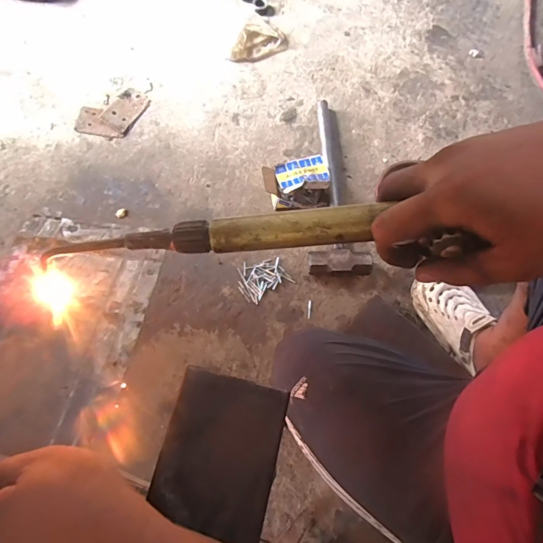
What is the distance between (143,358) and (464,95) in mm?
1082

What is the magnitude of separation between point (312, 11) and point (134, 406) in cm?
116.4

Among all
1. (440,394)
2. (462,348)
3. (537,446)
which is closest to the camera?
(537,446)

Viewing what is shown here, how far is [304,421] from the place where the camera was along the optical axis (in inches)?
19.82

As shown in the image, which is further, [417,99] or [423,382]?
[417,99]

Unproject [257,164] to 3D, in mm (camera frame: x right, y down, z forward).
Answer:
(-36, -277, 972)

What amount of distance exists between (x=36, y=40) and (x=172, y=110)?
456 millimetres

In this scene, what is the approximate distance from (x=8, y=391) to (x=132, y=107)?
883 millimetres

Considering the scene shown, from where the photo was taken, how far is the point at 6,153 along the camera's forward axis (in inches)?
38.62

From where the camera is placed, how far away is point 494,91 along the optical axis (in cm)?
104.2

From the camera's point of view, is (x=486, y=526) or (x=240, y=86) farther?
(x=240, y=86)

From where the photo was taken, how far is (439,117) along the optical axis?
1012mm

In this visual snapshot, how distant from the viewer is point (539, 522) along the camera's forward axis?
0.271 meters

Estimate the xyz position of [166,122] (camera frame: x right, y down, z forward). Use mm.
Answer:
(-281, -400, 1005)

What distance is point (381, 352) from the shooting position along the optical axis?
0.539 m

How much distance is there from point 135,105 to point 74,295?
0.810 metres

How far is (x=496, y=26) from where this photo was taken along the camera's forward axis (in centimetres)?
109.9

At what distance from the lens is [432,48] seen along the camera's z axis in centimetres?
107.2

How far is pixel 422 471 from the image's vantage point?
44.3cm

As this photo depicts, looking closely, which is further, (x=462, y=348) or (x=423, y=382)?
(x=462, y=348)

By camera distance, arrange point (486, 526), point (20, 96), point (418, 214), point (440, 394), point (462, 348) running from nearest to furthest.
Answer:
point (418, 214) → point (486, 526) → point (440, 394) → point (462, 348) → point (20, 96)

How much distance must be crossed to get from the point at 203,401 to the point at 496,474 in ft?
0.836

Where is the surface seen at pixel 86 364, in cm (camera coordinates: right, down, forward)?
(-16.6, 8.4, 33.7)
